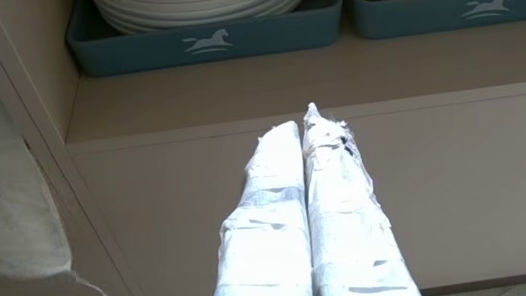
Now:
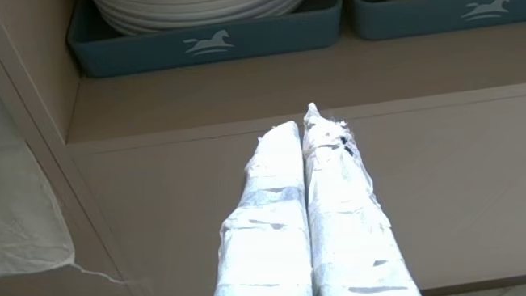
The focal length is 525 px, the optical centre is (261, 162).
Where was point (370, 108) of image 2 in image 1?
[370, 107]
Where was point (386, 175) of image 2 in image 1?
[386, 174]
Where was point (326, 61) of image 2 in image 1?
[326, 59]
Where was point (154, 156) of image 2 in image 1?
[154, 155]
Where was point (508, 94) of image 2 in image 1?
[508, 93]
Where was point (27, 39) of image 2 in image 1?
[26, 38]
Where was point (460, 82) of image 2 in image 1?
[460, 81]
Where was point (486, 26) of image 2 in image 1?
[487, 25]
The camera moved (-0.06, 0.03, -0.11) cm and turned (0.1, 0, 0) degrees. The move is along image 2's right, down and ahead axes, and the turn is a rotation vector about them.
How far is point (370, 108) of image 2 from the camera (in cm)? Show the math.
Same point in image 1: (370, 107)
Lens distortion: small
Corrected for the turn = (370, 107) rotated by (-0.1, 0, 0) degrees = (370, 108)
Parallax in x = 370 - 370 = 0 px, too small to triangulate
Estimated depth ≈ 41.5 cm
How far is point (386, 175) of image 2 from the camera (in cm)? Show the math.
Same point in image 1: (386, 174)
Lens distortion: small
Corrected for the turn = (386, 174) rotated by (-0.1, 0, 0) degrees = (386, 175)
Parallax in x = 386 - 386 = 0 px, too small to triangulate
Estimated depth ≈ 47.2 cm
